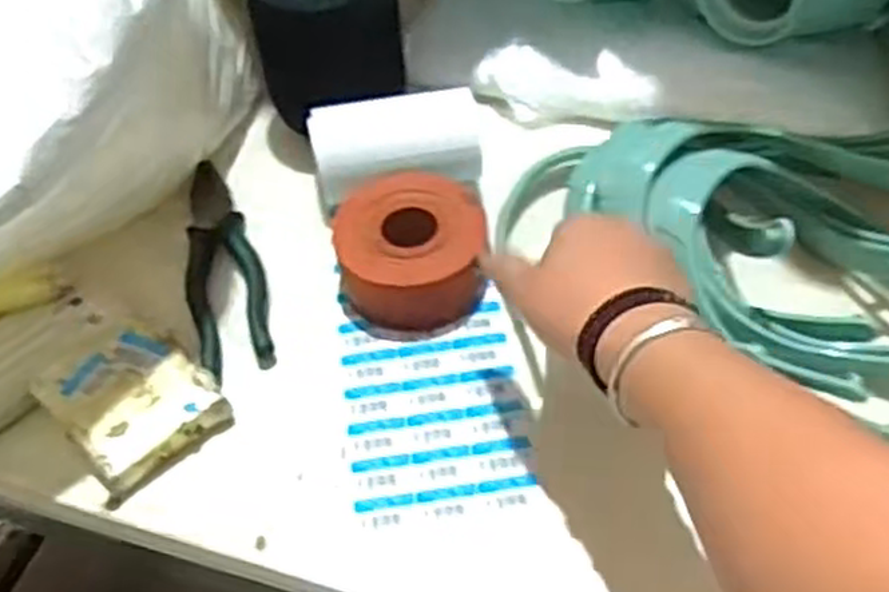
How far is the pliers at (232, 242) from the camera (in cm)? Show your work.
Edge pixels: (211, 161), (258, 366)
True span across the line of sight ≈ 14.4 cm
Span in pixels = √((258 − 211)² + (366 − 161)²) = 210 px
Focal length ≈ 960 px
Distance = focal length × true span / span in pixels = 960 × 14.4 / 210 = 65.8 cm
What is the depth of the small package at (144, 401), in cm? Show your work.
Edge pixels: (95, 321), (188, 453)
True span across the line of sight ≈ 9.9 cm
Span in pixels = √((188 − 95)² + (453 − 321)²) = 161 px
Distance = focal length × true span / span in pixels = 960 × 9.9 / 161 = 59.0 cm
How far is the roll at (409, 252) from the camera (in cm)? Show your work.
Edge pixels: (411, 171), (411, 333)
True span across the line of sight ≈ 10.7 cm
Span in pixels = 333 − 171 = 162 px
Distance = focal length × true span / span in pixels = 960 × 10.7 / 162 = 63.4 cm
